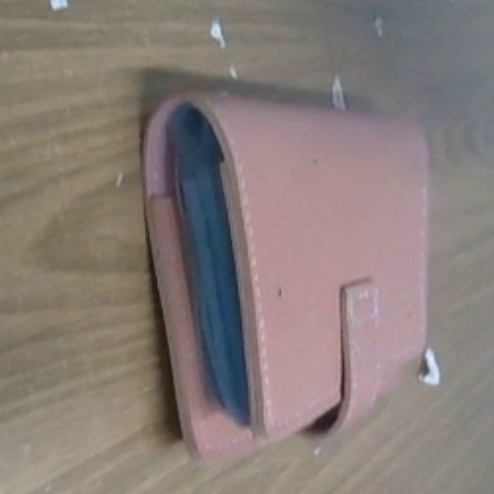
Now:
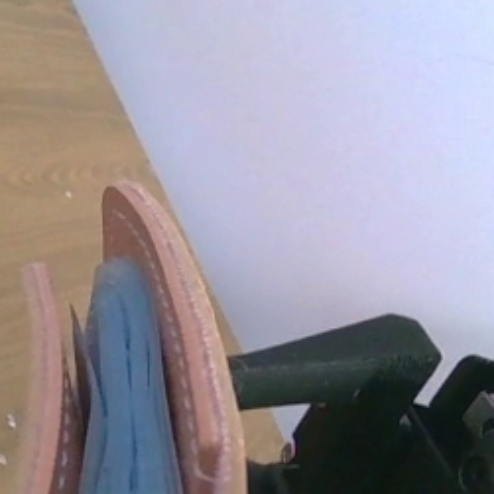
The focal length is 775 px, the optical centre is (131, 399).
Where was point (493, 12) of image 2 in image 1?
out of view
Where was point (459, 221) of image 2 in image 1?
out of view
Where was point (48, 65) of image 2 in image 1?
out of view
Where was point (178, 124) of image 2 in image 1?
out of view
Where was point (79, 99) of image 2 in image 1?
out of view
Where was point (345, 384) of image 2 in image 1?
moved
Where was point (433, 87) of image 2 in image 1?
out of view
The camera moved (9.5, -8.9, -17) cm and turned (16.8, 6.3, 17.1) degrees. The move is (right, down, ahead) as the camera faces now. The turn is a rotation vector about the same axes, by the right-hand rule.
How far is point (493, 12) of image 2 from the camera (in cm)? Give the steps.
Same point in image 1: out of view, so can't triangulate
Estimated depth ≈ 60.0 cm
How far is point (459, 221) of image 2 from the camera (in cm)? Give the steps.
Same point in image 1: out of view, so can't triangulate
Estimated depth ≈ 65.3 cm
